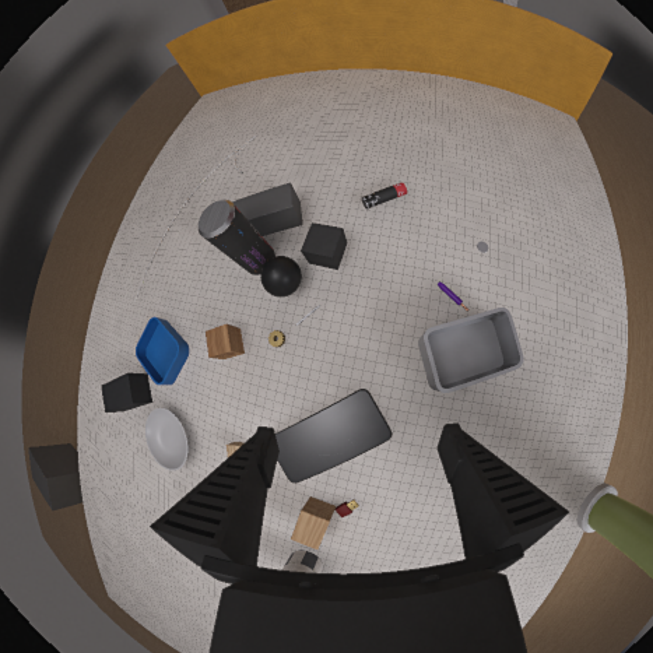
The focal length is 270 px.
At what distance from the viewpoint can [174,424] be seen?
383 millimetres

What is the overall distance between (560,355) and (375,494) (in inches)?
13.02

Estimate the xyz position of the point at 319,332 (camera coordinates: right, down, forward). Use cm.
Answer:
(-0.9, 0.8, 36.1)

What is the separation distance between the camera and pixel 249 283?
0.399 m

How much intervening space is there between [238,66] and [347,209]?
0.666 m

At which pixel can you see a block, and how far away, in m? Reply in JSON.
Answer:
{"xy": [312, 522], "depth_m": 0.271}

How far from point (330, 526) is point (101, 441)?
54.9cm

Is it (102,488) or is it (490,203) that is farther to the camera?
(102,488)

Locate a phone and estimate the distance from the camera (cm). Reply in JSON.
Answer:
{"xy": [332, 436], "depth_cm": 32.4}

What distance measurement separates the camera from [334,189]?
0.400 m

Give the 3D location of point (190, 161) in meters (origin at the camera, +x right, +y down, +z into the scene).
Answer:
(-0.337, -0.401, 0.508)

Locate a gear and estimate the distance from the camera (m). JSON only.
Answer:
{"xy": [280, 339], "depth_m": 0.361}

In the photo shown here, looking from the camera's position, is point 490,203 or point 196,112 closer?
point 490,203

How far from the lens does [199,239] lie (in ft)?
1.451

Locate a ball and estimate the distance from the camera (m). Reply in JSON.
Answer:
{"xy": [281, 276], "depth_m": 0.329}

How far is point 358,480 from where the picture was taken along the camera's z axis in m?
0.314

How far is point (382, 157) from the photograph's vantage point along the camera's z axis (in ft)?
1.295

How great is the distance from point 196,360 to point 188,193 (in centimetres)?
36.5

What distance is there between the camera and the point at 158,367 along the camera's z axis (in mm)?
410

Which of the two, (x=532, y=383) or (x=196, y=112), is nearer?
(x=532, y=383)

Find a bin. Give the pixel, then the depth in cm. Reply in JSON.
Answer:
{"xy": [470, 350], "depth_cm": 31.1}

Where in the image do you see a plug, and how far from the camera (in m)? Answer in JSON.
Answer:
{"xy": [347, 508], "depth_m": 0.299}

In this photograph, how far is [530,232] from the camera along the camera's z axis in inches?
12.52
